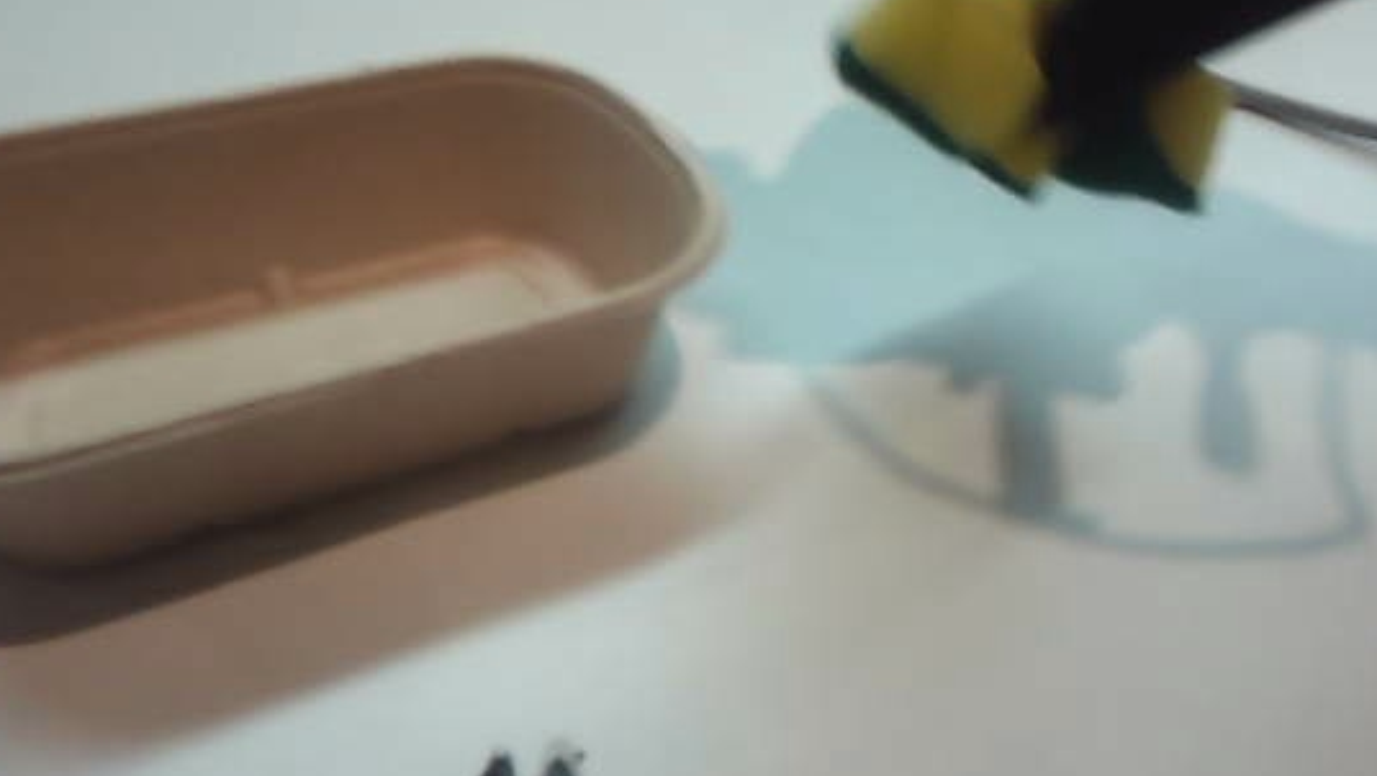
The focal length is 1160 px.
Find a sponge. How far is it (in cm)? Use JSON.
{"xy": [941, 50], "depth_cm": 25.4}
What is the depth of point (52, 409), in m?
0.272
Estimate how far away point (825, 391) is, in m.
0.292
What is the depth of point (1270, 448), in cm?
28.6
